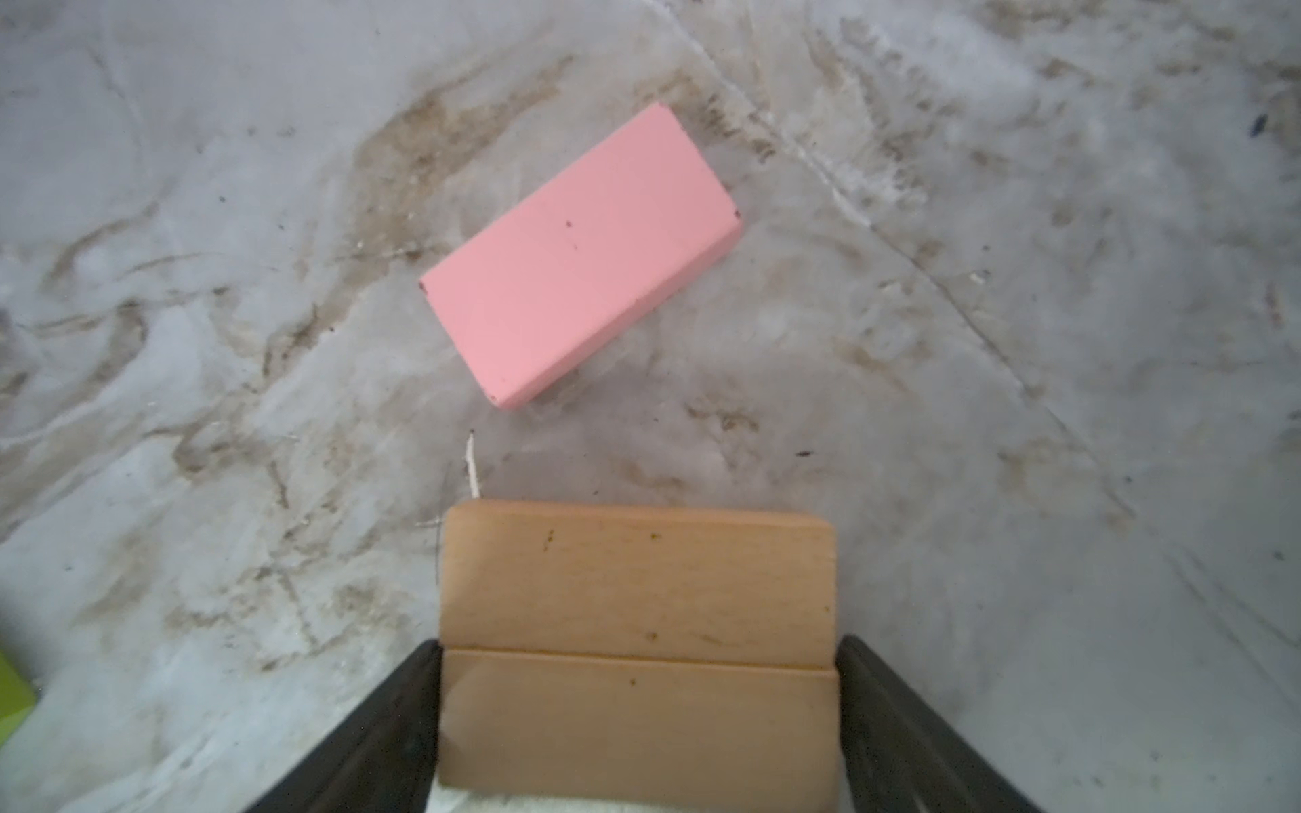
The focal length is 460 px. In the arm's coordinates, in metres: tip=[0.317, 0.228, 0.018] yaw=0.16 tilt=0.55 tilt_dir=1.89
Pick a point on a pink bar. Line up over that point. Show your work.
Pink bar: pixel (581, 256)
Going straight down, the gripper lands at: (635, 662)
Offset right in the image ≈ -0.009 m
Offset up in the image ≈ 0.077 m
Image right, in the arm's axes = (cos(yaw), sin(yaw)) = (cos(0.16), sin(0.16)) = (0.987, 0.159)
Image up, in the arm's axes = (-sin(yaw), cos(yaw)) = (-0.159, 0.987)
Move = offset right × image right + offset up × image up = -0.009 × (0.987, 0.159) + 0.077 × (-0.159, 0.987) = (-0.021, 0.075) m
New position = tip + move = (0.317, 0.228) + (-0.021, 0.075) = (0.296, 0.303) m
Distance to move = √((-0.021)² + 0.075²) = 0.078 m
Already lined up (within 0.02 m)? 0.078 ≥ 0.02, so no
